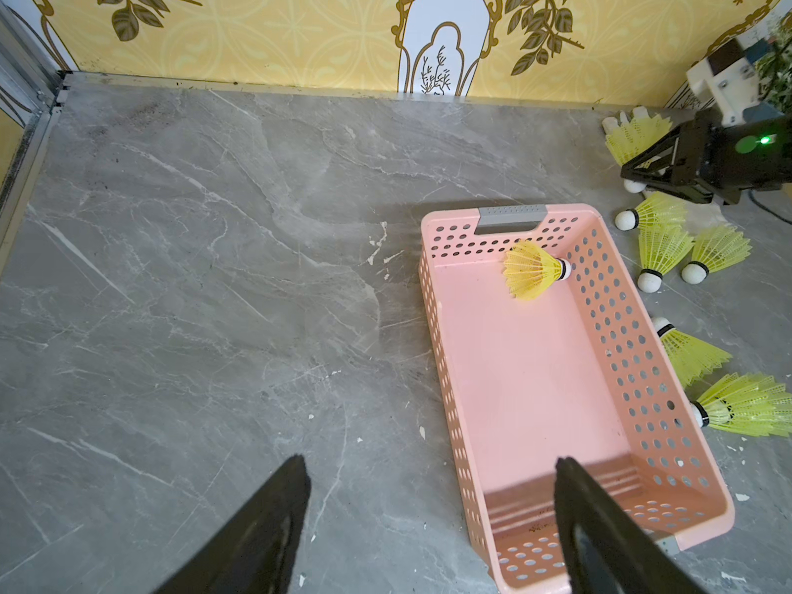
Shifting the gripper to the camera's left: is that moving closer to the neon yellow-green plastic shuttlecock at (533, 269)?
(A) yes
(B) no
=> B
Suppose the image is mirrored across its horizontal midline. Is the neon yellow-green plastic shuttlecock then left or right of centre?
(A) left
(B) right
=> B
Pushing the pink perforated storage box at (559, 380) leftward: does that bring it nearer the image centre?
(A) no
(B) yes
=> B
